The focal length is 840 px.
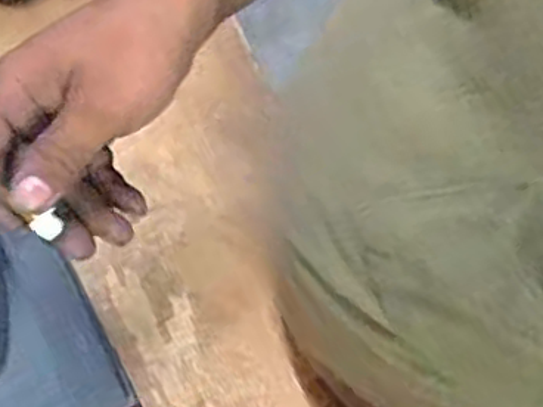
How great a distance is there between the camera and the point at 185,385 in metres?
0.509

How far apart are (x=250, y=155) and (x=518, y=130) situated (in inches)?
13.17

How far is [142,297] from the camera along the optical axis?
0.533m

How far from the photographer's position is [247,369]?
0.516m

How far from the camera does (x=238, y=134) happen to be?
1.932 ft

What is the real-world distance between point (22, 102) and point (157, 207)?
213mm

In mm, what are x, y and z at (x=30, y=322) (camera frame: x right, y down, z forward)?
(-146, 72, 490)

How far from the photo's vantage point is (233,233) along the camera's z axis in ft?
1.823

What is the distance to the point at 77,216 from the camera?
38.3 cm

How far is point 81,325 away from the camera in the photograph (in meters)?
0.498

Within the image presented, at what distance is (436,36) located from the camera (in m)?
0.294

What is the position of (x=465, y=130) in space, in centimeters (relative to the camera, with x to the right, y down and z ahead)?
(5.9, -2.2, 27.9)

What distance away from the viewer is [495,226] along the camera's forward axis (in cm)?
26.7

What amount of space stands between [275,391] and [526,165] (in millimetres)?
292

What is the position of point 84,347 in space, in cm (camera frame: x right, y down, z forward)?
(-11.3, 8.7, 49.4)
